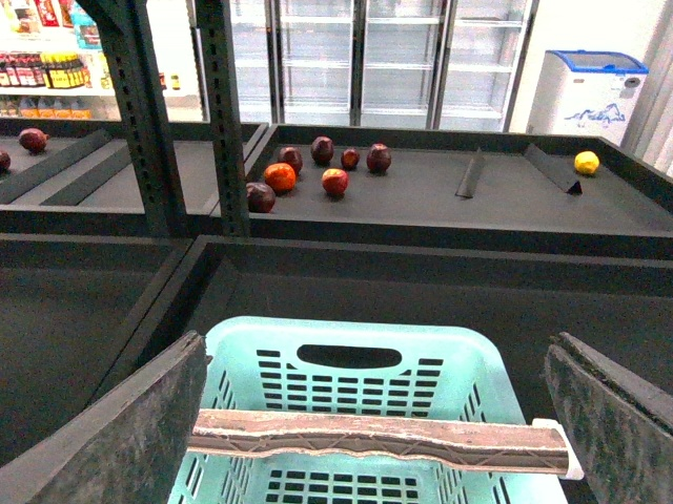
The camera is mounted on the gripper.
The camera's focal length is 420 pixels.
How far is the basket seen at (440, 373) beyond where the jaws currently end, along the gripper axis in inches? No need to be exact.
10in
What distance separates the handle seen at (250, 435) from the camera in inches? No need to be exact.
9in
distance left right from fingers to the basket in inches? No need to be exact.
4in to the right
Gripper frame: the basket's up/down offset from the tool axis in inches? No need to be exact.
11in down
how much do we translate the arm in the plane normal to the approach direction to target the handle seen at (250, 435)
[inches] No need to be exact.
2in to the left / 5in down
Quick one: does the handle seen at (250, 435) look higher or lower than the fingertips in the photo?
lower
